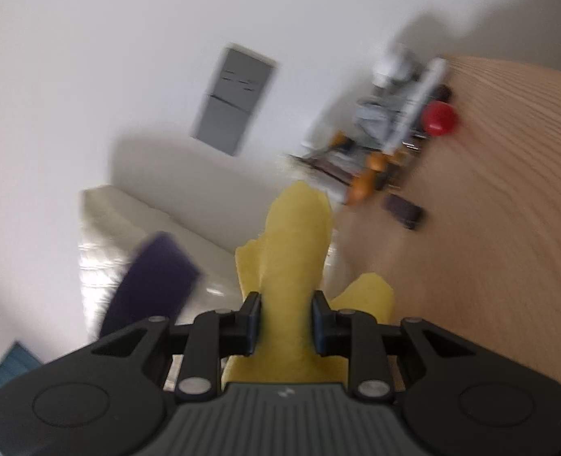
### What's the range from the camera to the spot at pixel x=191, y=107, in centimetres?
59.7cm

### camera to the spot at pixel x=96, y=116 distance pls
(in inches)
25.3in

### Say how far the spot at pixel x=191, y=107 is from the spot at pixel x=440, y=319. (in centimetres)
58.8cm

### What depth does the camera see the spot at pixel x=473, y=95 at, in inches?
11.7in

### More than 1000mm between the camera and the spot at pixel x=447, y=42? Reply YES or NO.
NO

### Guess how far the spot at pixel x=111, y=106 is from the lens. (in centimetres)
62.2cm

